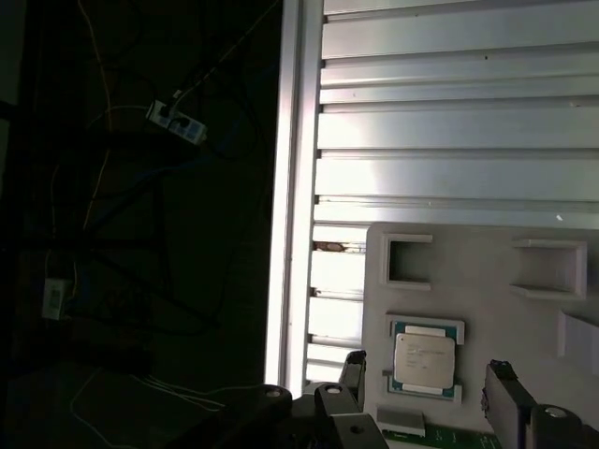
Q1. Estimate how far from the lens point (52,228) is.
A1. 135.6 cm

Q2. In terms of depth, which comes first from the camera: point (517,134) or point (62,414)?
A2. point (517,134)

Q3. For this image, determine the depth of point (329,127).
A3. 31.7 cm

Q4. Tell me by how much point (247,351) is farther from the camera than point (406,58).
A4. 84.7 cm

